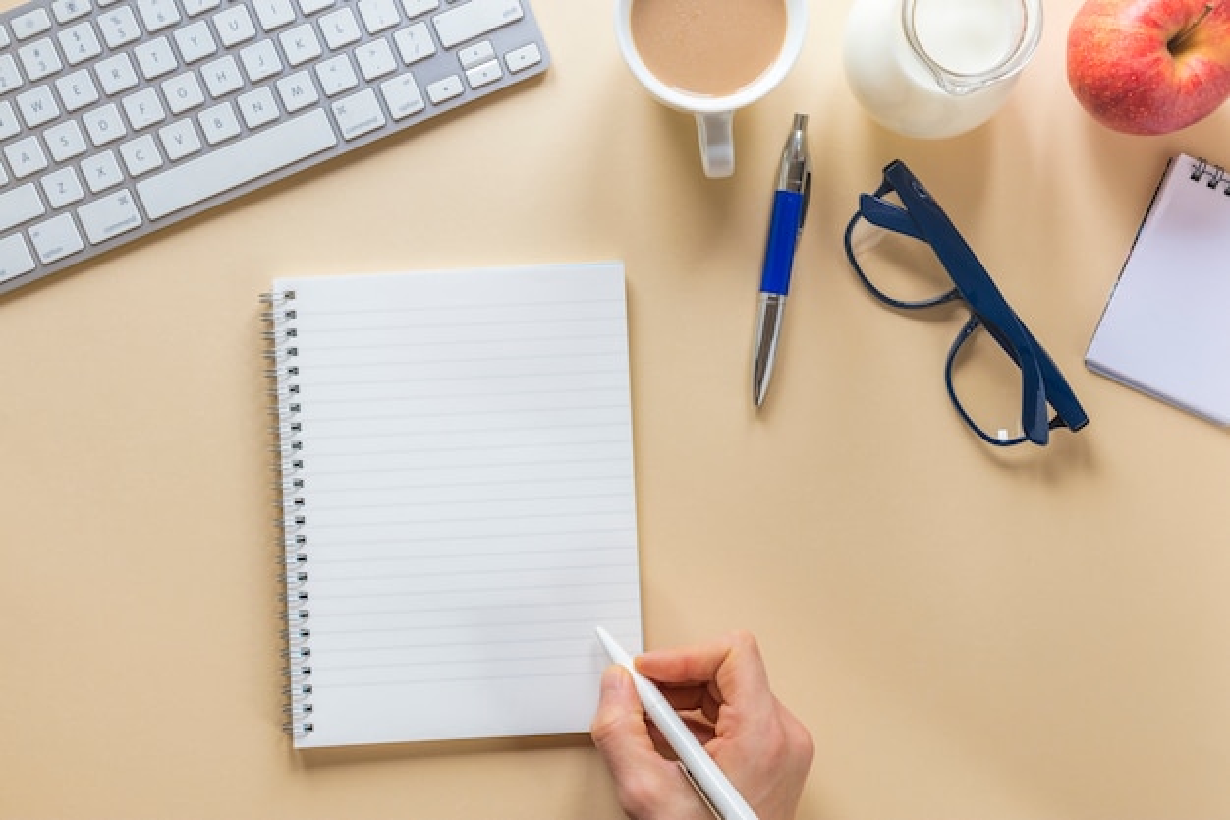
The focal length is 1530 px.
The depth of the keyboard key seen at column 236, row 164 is 68 cm.
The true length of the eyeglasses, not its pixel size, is 14 cm.
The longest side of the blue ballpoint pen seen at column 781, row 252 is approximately 13 cm.
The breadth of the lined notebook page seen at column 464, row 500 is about 15 cm.
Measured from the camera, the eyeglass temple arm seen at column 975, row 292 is 67 cm away.
